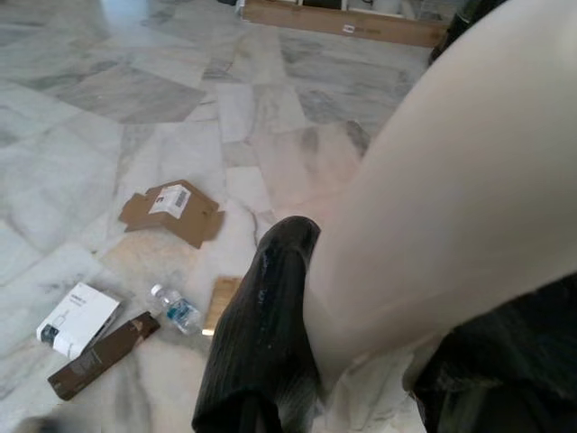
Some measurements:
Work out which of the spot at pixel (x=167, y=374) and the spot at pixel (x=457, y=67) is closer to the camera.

the spot at pixel (x=457, y=67)

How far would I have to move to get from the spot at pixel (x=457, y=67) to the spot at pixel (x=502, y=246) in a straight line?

3.2 centimetres

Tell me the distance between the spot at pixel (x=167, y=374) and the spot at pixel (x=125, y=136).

73.4 centimetres

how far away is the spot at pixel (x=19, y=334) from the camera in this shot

72.0 centimetres

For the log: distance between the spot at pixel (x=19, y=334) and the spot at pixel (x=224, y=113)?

83.9 centimetres

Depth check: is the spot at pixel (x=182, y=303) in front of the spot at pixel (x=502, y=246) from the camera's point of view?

no

